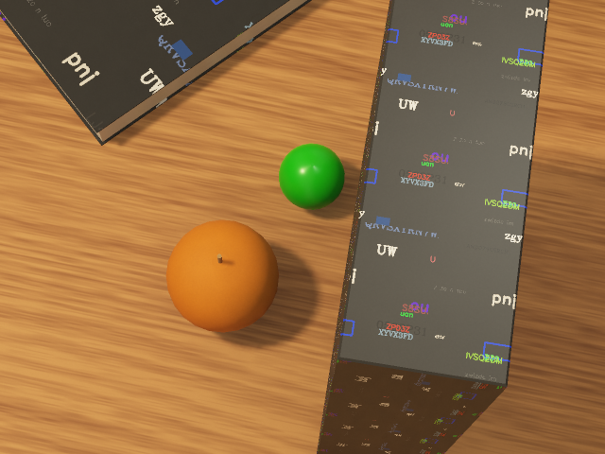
Ignore everything else; how wide is the ball (m)? Leave out the unit.
=> 0.038
